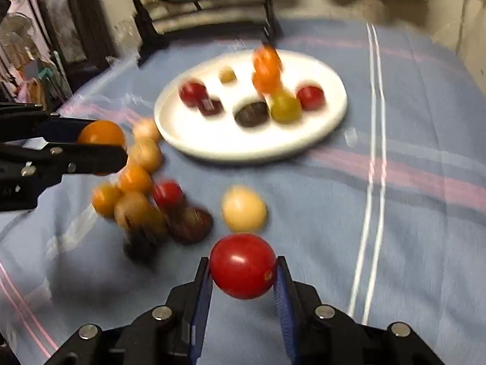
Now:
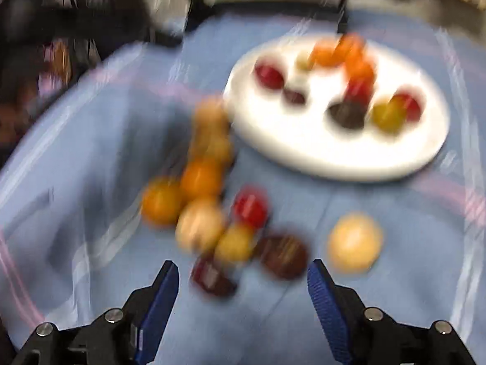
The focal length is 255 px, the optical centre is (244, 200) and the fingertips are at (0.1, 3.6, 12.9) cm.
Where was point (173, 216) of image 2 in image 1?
[114, 206]
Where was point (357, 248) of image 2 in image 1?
[244, 214]
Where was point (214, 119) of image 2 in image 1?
[149, 131]
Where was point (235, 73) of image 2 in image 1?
[165, 93]
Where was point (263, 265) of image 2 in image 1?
[176, 235]
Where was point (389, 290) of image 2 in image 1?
[282, 248]
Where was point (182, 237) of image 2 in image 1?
[118, 220]
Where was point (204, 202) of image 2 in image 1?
[133, 194]
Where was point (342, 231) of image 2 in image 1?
[231, 201]
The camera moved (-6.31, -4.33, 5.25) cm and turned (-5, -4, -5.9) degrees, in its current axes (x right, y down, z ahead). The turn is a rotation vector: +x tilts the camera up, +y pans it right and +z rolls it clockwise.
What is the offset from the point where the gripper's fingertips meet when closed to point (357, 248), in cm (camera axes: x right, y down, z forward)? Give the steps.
In image 1: (244, 214)
Lens distortion: too large to triangulate
Depth ≈ 15.8 cm
Right of the camera ≈ 7.6 cm
Down from the camera ≈ 3.3 cm
Offset = (right, down, depth) - fingertips = (7.6, 3.3, 15.8) - (0.1, 3.6, 12.9) = (7.5, -0.3, 2.9) cm
Between the fingers? no
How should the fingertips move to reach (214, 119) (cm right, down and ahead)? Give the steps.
In image 1: (149, 131)
Lens distortion: too large to triangulate
Depth ≈ 26.2 cm
Right of the camera ≈ -3.2 cm
Down from the camera ≈ -8.6 cm
Offset = (right, down, depth) - fingertips = (-3.2, -8.6, 26.2) - (0.1, 3.6, 12.9) = (-3.3, -12.2, 13.3) cm
Between the fingers? no
